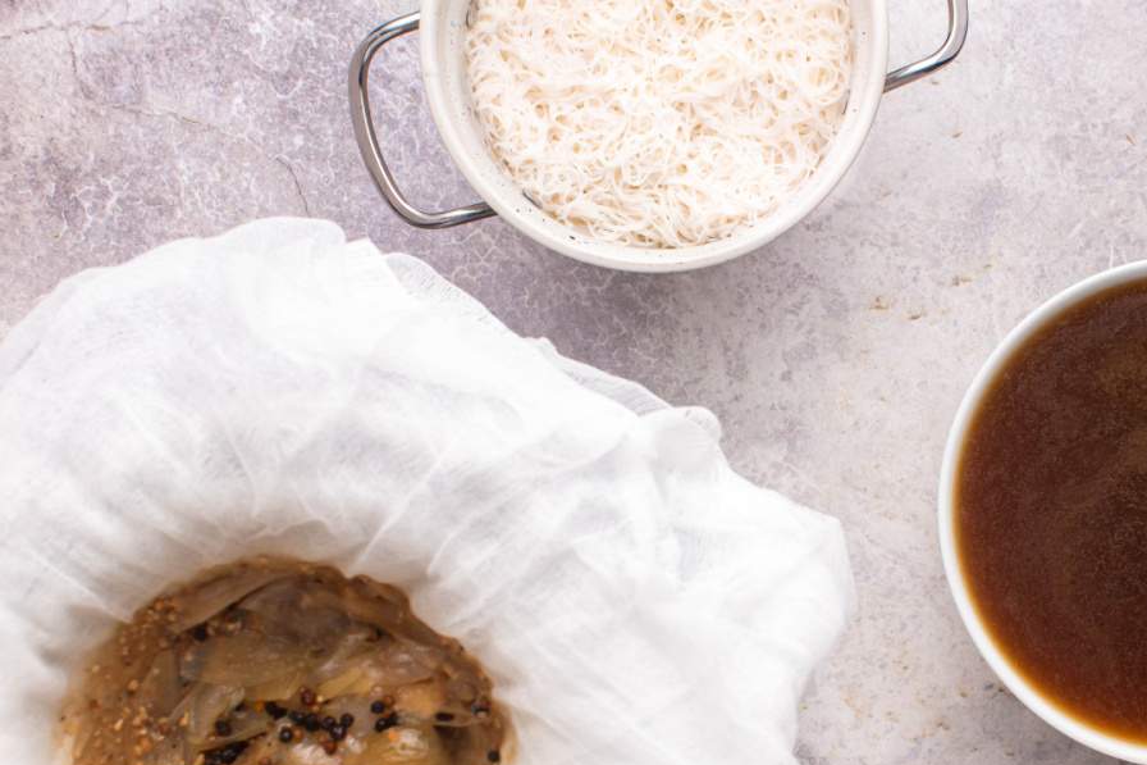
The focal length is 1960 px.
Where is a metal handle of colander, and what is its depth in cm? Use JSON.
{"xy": [374, 139], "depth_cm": 79.7}
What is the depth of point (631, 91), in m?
0.798
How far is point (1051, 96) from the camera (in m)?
0.854
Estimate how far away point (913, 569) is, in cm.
84.8
